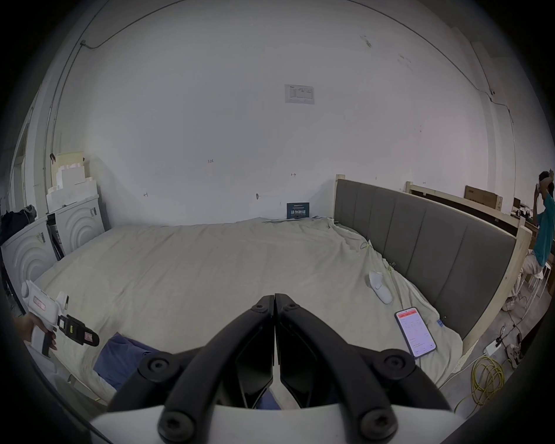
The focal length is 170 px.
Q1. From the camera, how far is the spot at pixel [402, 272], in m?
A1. 0.486 m.

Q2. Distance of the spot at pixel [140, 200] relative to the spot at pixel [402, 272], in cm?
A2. 183.6 cm.

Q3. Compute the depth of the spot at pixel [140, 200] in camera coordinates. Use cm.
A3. 114.3 cm.

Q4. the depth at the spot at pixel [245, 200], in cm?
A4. 124.1 cm.

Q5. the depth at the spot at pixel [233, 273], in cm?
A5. 60.4 cm.

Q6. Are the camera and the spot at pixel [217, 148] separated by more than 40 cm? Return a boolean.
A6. True

